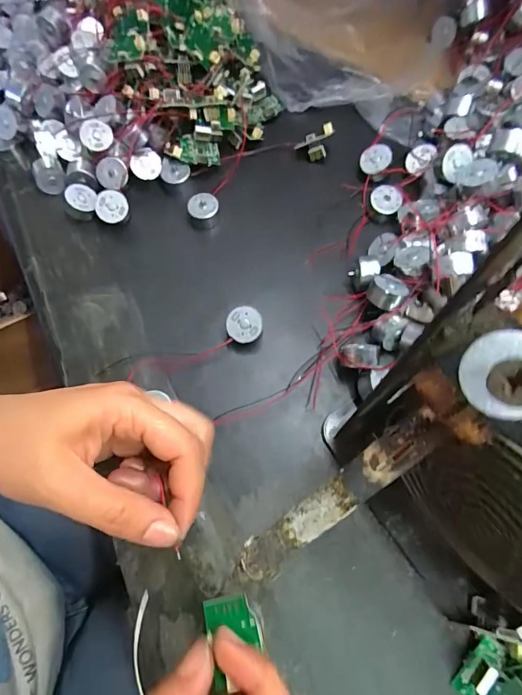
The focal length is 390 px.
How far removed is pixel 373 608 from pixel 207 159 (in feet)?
1.08

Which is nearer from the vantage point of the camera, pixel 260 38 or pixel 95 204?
pixel 95 204

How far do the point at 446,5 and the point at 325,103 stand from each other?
0.24 m

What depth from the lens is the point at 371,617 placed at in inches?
8.04

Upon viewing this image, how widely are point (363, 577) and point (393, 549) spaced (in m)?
0.02

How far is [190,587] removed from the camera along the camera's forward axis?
21.0cm

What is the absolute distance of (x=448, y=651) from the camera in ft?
0.66

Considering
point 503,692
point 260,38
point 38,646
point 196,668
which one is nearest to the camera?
point 196,668

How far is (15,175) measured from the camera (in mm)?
350

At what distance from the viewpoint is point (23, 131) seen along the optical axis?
328mm

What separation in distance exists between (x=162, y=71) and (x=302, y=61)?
0.408 feet

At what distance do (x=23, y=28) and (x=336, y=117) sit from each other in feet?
1.04

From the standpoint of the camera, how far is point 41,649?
28.9 cm

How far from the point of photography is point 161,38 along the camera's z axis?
0.33 metres

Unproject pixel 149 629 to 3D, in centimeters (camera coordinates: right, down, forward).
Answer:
(-5.9, 15.0, 20.2)

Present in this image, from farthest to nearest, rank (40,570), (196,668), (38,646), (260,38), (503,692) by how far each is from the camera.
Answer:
(260,38) > (40,570) > (38,646) > (503,692) > (196,668)

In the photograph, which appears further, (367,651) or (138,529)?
(367,651)

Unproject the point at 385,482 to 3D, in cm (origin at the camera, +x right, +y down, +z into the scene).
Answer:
(3.8, 4.2, 12.0)

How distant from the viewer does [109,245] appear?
31.3 centimetres

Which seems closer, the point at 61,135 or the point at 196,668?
the point at 196,668

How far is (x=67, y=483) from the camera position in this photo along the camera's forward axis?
0.16 m

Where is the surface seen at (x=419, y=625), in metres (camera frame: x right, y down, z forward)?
(0.084, 0.147, 0.204)

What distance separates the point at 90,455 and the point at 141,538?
44 mm
